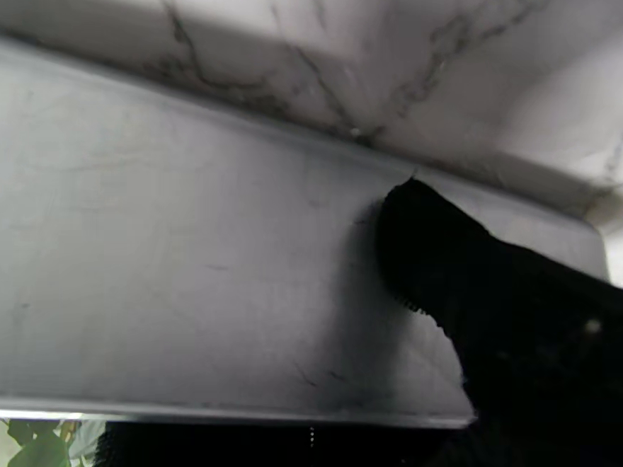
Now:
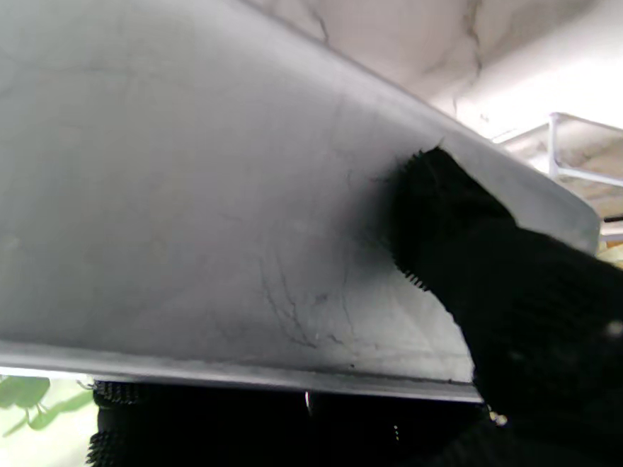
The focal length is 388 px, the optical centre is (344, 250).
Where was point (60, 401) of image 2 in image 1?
out of view
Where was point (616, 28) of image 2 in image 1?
out of view
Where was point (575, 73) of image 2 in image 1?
out of view
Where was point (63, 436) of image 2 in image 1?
out of view
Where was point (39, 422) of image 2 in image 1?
out of view
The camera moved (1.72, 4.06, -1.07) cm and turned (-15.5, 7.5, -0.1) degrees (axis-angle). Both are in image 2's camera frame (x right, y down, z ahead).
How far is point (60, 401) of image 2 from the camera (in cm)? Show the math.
In image 1: out of view, so can't triangulate
Depth by eye ≈ 58.2 cm
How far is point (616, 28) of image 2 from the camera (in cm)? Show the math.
In image 1: out of view, so can't triangulate
Depth by eye ≈ 15.0 cm
